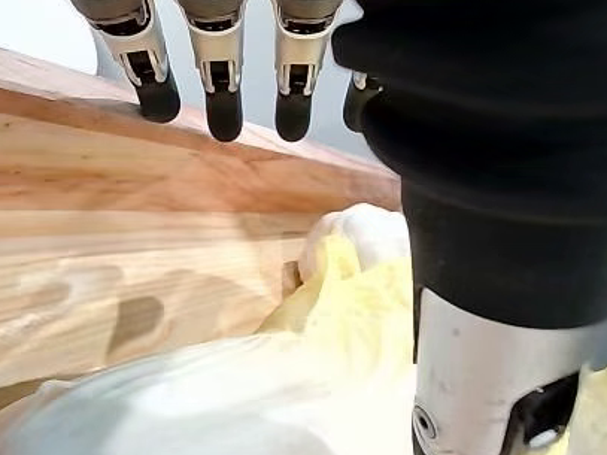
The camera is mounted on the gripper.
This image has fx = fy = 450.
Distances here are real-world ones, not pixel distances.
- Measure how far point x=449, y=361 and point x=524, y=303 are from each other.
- 1.9 centimeters
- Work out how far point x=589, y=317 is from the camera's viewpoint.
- 6.9 centimeters
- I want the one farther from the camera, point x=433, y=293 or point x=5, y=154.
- Point x=5, y=154
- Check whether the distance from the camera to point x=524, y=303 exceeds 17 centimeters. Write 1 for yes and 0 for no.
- 0
